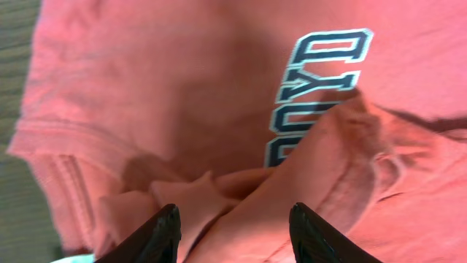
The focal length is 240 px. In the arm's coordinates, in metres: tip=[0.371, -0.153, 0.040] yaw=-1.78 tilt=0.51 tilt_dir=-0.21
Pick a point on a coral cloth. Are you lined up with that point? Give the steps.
Coral cloth: at (169, 116)
Going straight down, the gripper lands at: (233, 198)
Gap right in the image: about -0.039 m
Gap up in the image: about 0.046 m
Image right, in the arm's axes = (cos(yaw), sin(yaw)) = (cos(-1.78), sin(-1.78)) = (-0.208, -0.978)
Image up, in the arm's axes = (-sin(yaw), cos(yaw)) = (0.978, -0.208)
Move = gap right * image right + gap up * image up = -0.039 * (-0.208, -0.978) + 0.046 * (0.978, -0.208) = (0.053, 0.029) m
Target = tip + move = (0.371, -0.153) + (0.053, 0.029) = (0.424, -0.124) m
Length of the move = sqrt(0.053^2 + 0.029^2) = 0.060 m
Lined up (within 0.02 m)? 0.060 >= 0.02, so no
